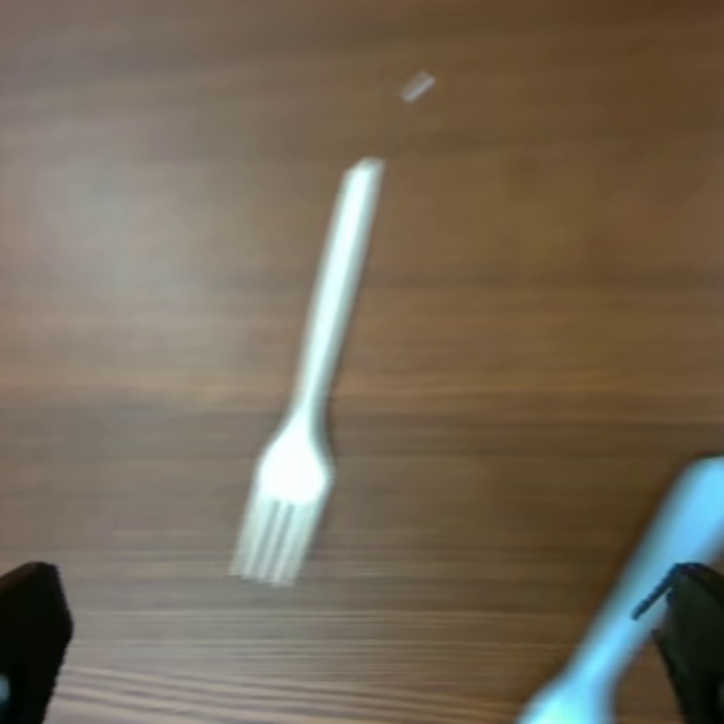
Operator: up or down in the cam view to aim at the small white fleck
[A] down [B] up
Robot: B
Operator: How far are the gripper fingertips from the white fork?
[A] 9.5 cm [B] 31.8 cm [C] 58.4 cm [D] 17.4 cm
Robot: D
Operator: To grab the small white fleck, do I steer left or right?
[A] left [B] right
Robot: B
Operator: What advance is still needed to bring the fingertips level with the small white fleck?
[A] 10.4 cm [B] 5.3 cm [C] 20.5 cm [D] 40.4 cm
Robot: C
